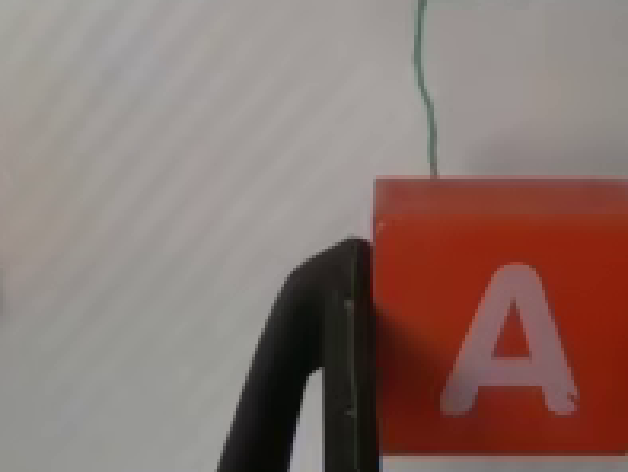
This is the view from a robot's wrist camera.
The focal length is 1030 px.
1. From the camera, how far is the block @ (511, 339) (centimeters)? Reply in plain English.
Looks like 10.8 cm.
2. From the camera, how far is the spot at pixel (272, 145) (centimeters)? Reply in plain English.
Looks like 15.5 cm.
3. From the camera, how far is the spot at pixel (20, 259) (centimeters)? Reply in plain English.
Looks like 16.5 cm.
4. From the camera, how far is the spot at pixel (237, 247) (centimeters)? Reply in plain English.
Looks like 16.0 cm.
